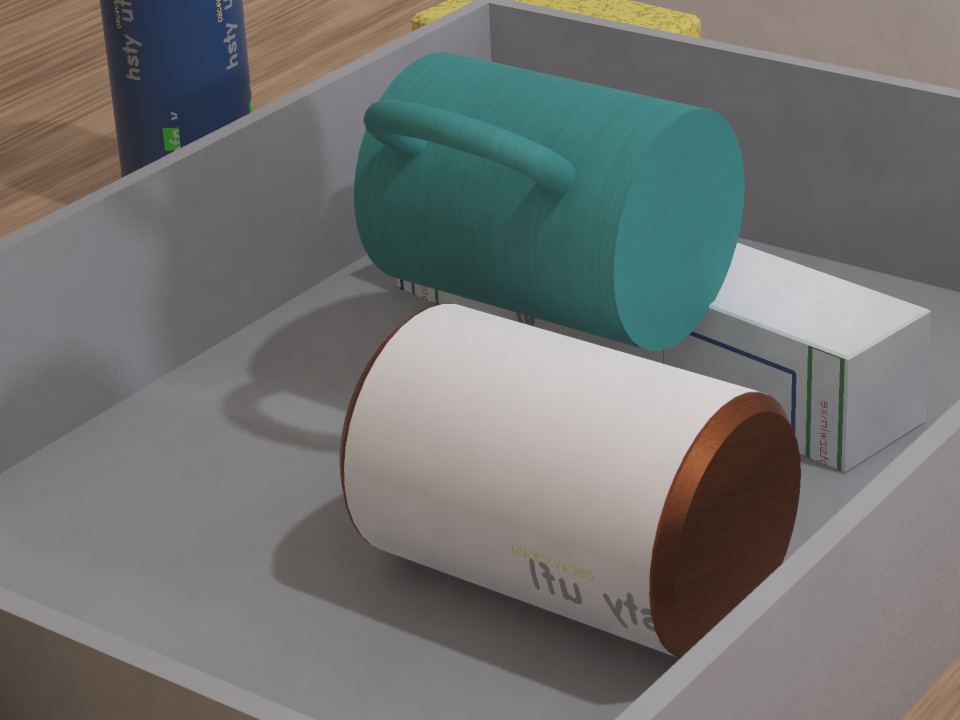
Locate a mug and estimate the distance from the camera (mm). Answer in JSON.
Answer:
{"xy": [551, 197], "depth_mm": 699}

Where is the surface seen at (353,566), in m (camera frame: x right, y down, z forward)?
(-0.037, 0.060, 0.694)

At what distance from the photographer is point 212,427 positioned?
2.530 feet

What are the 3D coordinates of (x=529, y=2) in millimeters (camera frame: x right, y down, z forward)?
(21, -152, 1014)

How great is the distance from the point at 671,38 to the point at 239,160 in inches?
6.61

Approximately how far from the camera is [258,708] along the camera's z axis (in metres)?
0.513

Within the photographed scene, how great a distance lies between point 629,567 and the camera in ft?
2.004

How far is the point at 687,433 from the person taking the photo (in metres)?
0.611

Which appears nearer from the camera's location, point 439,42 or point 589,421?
point 589,421

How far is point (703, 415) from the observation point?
0.615 m

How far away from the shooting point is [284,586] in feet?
2.252

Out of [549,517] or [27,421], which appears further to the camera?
[27,421]

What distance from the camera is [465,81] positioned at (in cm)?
73.4

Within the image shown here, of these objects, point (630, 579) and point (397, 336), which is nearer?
point (630, 579)

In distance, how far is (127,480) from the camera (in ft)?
2.440

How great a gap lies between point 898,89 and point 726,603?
0.249 m

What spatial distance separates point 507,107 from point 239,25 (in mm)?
206

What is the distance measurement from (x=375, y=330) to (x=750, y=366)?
149 mm
